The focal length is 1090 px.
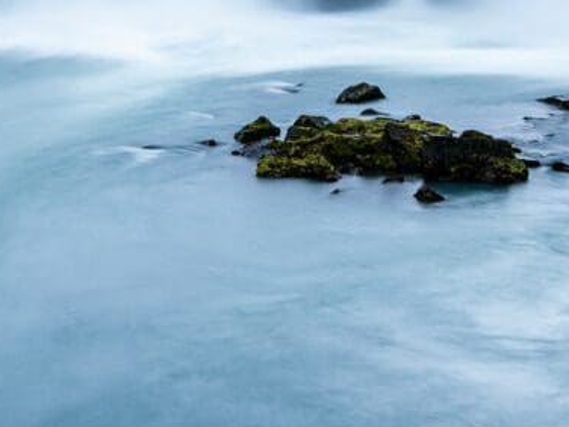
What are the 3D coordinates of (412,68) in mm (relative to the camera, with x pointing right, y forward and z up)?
(3345, 28087, 3785)

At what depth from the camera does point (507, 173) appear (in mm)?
17373

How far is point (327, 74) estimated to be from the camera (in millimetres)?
27135

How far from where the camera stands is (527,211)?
16.2 meters

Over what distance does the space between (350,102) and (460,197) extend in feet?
22.2

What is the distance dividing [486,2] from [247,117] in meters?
19.1

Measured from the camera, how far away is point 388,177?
17.6m

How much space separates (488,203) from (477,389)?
5.84m

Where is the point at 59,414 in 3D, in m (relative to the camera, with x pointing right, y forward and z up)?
(-2.17, 10.74, -1.92)

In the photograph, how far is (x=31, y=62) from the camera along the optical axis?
29.2 meters

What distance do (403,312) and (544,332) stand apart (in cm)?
163

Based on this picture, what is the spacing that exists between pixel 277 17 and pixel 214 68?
30.8 feet

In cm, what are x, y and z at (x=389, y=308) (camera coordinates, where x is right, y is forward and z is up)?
(126, 1303, -111)

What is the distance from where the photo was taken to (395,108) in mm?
22961

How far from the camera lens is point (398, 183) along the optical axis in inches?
680

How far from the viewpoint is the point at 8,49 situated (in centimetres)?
3109

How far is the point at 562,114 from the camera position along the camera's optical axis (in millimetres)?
22189
